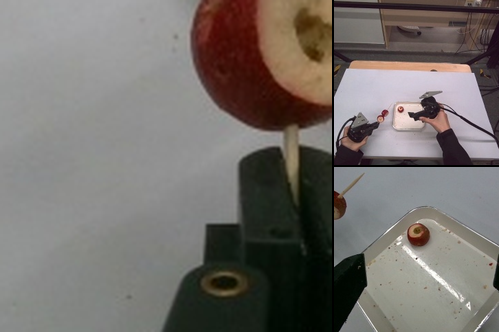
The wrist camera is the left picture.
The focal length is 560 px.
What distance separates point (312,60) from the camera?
7.8 cm

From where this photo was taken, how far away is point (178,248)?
14.4 cm

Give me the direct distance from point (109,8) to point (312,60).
13.2 cm

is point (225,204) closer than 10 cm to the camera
No

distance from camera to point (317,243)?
7.6 cm

